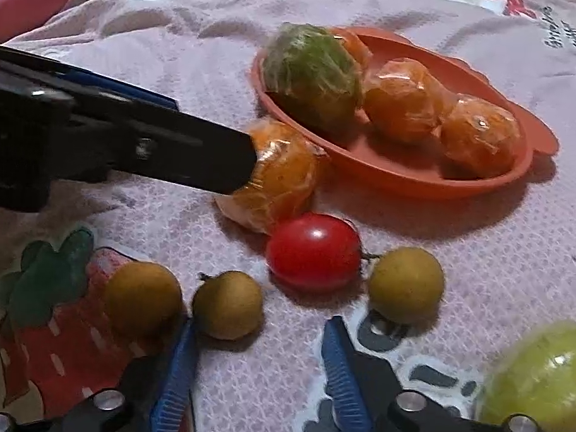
- What's the red tomato's width in cm? Roughly is fine.
= 3
- The red tomato near (314, 252) to the orange plate near (415, 178), how far in cm? Roughly is fine.
= 5
- What depth would a depth sensor at the camera report for the orange plate in cm? Roughly is fine.
= 13
